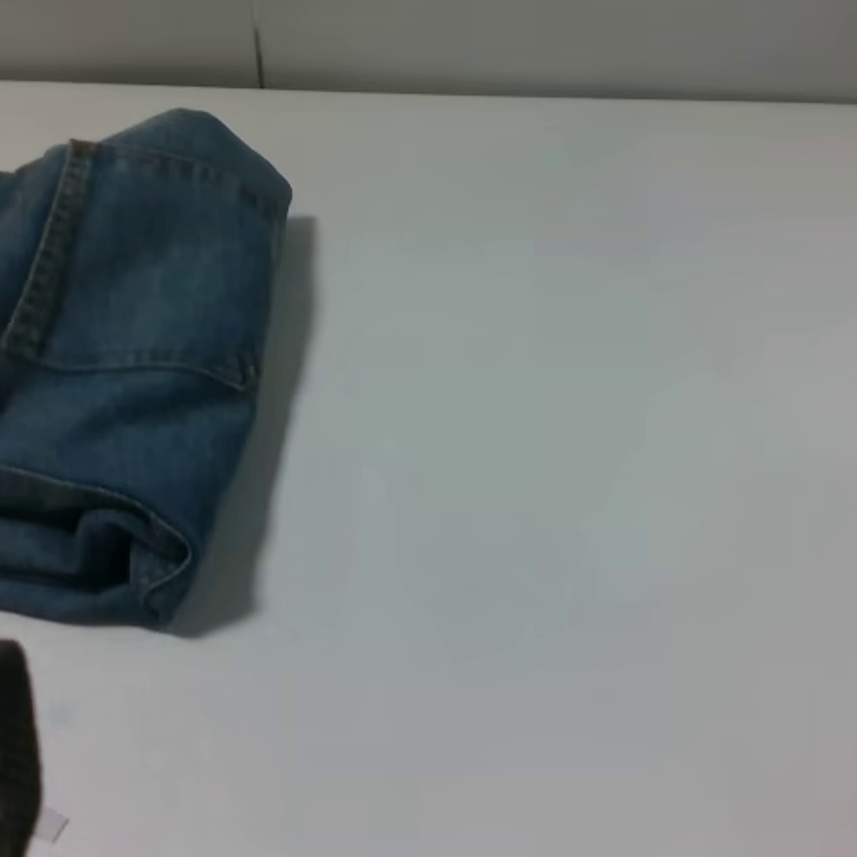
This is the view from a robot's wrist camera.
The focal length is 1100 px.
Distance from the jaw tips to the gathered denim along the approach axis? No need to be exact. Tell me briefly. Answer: 0.37 m or so.
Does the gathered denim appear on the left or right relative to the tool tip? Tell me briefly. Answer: Easy: left.
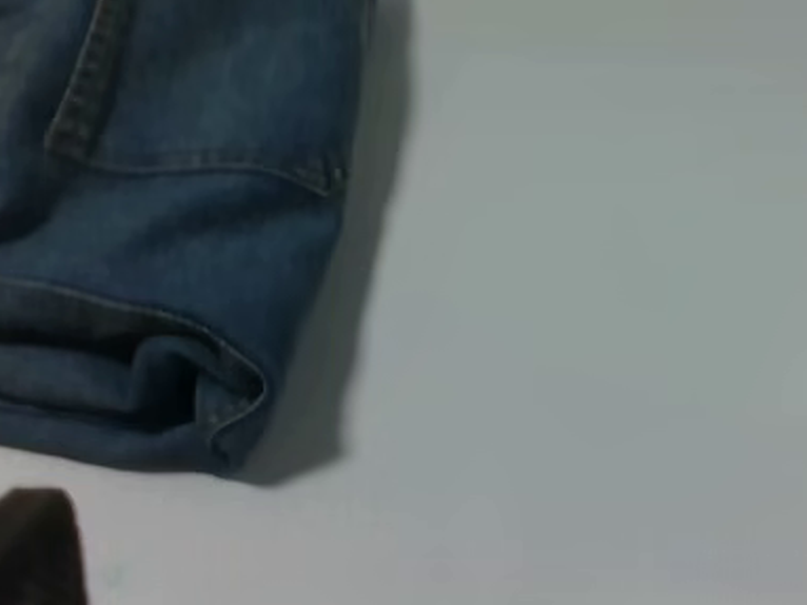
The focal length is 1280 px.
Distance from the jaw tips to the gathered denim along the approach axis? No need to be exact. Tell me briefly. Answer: 0.36 m or so.
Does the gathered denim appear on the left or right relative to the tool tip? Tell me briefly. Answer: Easy: left.
